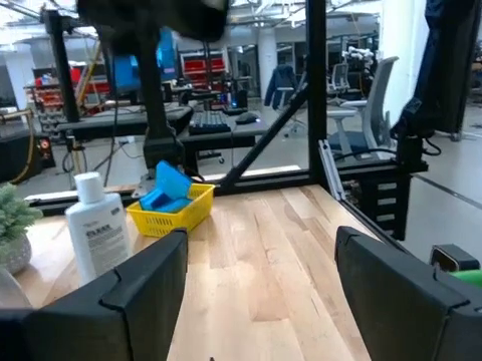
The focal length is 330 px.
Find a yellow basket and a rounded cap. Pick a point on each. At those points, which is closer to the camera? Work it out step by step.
Yellow basket: at (156, 224), depth ≈ 58.7 cm
Rounded cap: at (86, 179), depth ≈ 35.5 cm
Comparison: 35.5 < 58.7
Answer: rounded cap
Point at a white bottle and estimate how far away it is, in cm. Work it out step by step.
Pixel: (95, 216)
Edge pixels: (70, 231), (124, 220)
Size in the image = √((124 - 70)² + (231 - 220)²) = 55 px
Real size ≈ 6.2 cm
Distance = focal length × real size / size in the image = 330 × 6.2 / 55 = 37.2 cm
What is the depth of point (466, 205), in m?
2.770
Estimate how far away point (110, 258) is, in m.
0.387
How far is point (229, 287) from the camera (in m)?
0.444
